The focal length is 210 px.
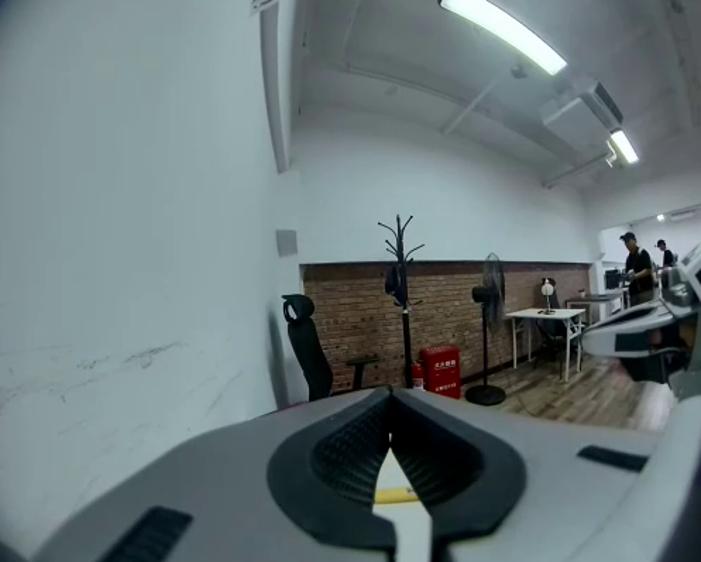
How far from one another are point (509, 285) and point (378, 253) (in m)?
1.989

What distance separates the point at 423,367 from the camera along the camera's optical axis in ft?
6.537

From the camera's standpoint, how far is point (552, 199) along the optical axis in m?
2.692

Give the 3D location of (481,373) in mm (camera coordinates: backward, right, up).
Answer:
(-2245, 1629, -1195)

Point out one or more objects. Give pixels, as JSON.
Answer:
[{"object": "knife", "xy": [394, 496]}]

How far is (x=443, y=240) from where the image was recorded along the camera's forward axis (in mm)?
2136

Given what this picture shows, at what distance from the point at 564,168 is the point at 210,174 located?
5238 millimetres

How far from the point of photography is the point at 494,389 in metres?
1.807

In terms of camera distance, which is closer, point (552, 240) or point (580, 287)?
point (552, 240)

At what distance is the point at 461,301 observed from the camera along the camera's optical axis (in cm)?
227.6

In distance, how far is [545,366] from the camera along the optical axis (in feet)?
6.593

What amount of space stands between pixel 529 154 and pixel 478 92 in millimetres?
1691

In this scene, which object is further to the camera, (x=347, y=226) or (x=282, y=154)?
(x=347, y=226)

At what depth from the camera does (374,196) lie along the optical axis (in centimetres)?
202.6

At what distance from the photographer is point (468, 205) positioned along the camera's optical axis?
224.9 cm

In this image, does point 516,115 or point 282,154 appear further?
point 516,115

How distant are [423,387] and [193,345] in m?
2.131

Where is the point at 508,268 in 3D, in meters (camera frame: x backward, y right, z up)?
(-2.447, 2.169, 0.176)
